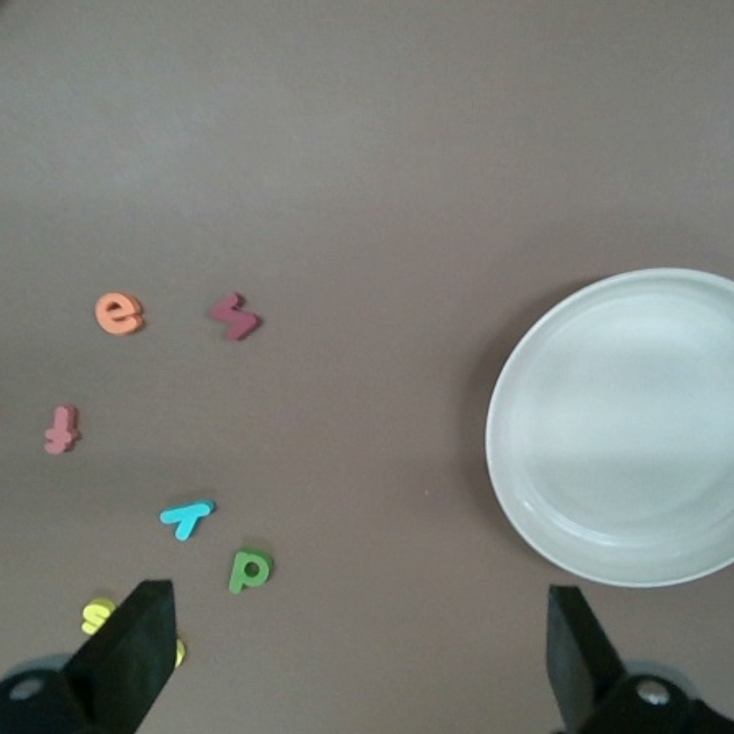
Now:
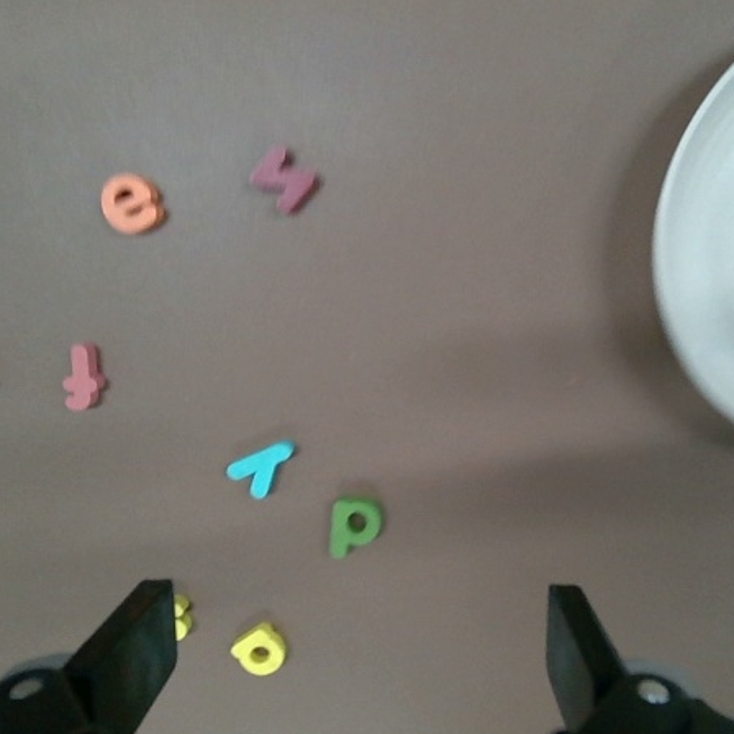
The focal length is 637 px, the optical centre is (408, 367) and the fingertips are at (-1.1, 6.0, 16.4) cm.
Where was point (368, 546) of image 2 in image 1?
[258, 587]
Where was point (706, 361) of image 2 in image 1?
[514, 499]
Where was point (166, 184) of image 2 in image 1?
[147, 303]
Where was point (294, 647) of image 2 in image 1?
[191, 653]
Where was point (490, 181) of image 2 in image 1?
[386, 342]
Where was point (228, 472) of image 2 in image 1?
[161, 517]
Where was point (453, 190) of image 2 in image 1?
[358, 345]
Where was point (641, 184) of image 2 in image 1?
[491, 365]
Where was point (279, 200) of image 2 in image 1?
[229, 329]
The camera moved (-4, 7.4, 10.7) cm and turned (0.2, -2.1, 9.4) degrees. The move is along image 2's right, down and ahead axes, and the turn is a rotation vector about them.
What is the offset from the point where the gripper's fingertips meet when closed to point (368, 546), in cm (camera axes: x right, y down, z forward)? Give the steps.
Same point in image 1: (258, 587)
Lens distortion: small
With the camera's turn undone = (258, 587) rotated by (-0.2, 2.1, -9.4) degrees = (320, 608)
Disparity in y = 608 - 546 = 62 px
Pixels from centre = 608 - 367 = 241 px
Depth = (focal length · move down - pixels from centre · move ahead) / disparity = (637 · 7.4 - 241 · 10.7) / 62 = (4713.8 - 2578.7) / 62 = 2135.1 / 62 = 34.4 cm
Right of the camera = (x - centre x) · depth / focal length = (368 - 408) · 34.4 / 637 = -2.2 cm
Down from the camera = (y - centre y) · depth / focal length = (546 - 367) · 34.4 / 637 = 9.7 cm
Offset = (right, down, depth) - fingertips = (-2.2, 9.7, 34.4) - (-1.1, 6.0, 16.4) = (-1.1, 3.7, 18.0) cm
Between the fingers? no
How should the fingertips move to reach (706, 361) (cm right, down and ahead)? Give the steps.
Same point in image 1: (514, 499)
Lens distortion: small
With the camera's turn undone = (514, 499) rotated by (-0.2, 2.1, -9.4) degrees = (559, 481)
Disparity in x = 559 - 706 = -147 px
Pixels from centre = 559 - 408 = 151 px
Depth = (focal length · move right - pixels from centre · move ahead) / disparity = (637 · (-4) - 151 · 10.7) / (-147) = (-2548 - 1615.7) / (-147) = -4163.7 / (-147) = 28.3 cm
Right of the camera = (x - centre x) · depth / focal length = (706 - 408) · 28.3 / 637 = 13.2 cm
Down from the camera = (y - centre y) · depth / focal length = (361 - 367) · 28.3 / 637 = -0.3 cm
Offset = (right, down, depth) - fingertips = (13.2, -0.3, 28.3) - (-1.1, 6.0, 16.4) = (14.3, -6.3, 11.9) cm
Between the fingers? no
